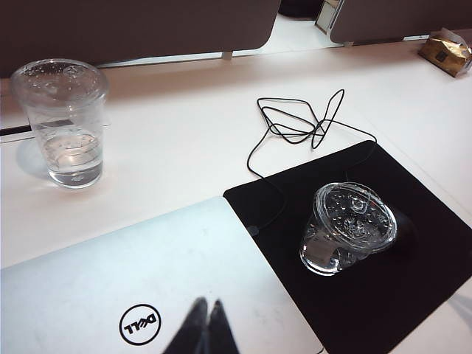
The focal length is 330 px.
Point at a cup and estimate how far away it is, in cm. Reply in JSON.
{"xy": [60, 92], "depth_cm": 35.5}
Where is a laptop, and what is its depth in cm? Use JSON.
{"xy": [113, 293], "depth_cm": 35.4}
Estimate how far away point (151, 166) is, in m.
0.505
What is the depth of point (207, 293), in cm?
37.7
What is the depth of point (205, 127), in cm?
59.2
